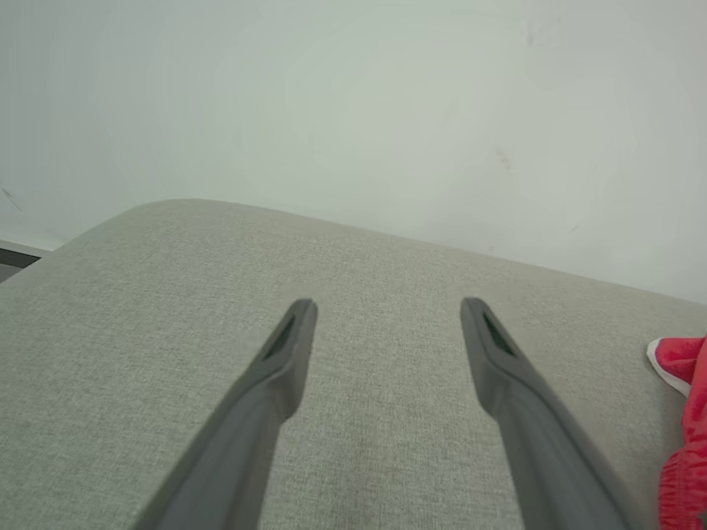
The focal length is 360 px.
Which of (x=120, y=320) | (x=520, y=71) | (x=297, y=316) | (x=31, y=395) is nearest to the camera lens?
(x=297, y=316)

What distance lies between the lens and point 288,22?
51.9cm

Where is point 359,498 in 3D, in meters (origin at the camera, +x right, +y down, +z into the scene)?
(0.003, 0.109, 0.162)

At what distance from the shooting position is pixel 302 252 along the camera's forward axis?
1.134 ft

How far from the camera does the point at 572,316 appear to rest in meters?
0.32

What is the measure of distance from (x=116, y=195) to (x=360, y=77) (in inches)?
19.31

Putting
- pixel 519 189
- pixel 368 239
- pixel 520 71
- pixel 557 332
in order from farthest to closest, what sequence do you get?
pixel 519 189 → pixel 520 71 → pixel 368 239 → pixel 557 332

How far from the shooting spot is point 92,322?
9.55 inches

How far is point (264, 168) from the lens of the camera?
2.045ft

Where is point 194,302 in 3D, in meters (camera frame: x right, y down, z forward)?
(-0.113, 0.028, 0.266)

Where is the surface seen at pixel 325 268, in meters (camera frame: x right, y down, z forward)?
(-0.024, 0.003, 0.325)

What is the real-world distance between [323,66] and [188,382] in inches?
19.28

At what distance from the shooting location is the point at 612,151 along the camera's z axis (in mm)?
532

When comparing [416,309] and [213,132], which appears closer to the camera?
[416,309]

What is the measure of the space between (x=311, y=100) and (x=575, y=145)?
16.22 inches

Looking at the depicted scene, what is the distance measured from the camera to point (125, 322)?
0.800 feet

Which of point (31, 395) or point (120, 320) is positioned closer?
point (31, 395)

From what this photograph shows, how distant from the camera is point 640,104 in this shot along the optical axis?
0.50 meters

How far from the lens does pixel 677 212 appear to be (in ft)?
1.83

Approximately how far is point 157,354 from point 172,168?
0.52 m

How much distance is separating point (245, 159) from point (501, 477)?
587 millimetres

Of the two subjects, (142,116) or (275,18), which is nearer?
(275,18)

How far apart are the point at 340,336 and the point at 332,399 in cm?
5.2
